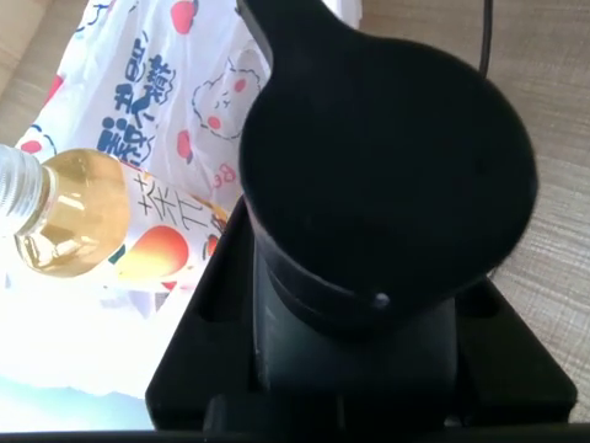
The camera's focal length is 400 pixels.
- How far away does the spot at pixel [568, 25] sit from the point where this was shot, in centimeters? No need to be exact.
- Roughly 24cm from the viewpoint.
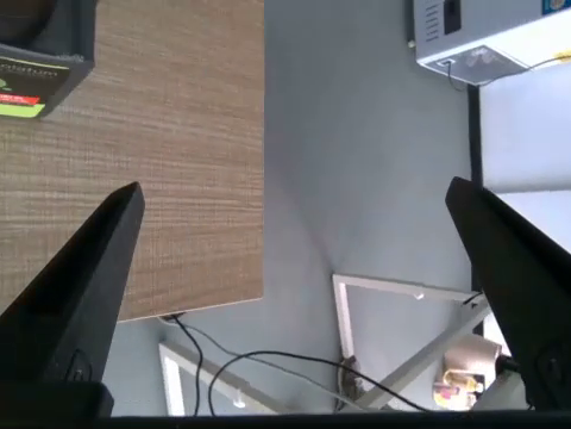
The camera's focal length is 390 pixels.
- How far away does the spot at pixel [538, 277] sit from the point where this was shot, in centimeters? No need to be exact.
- Roughly 9cm from the viewpoint.
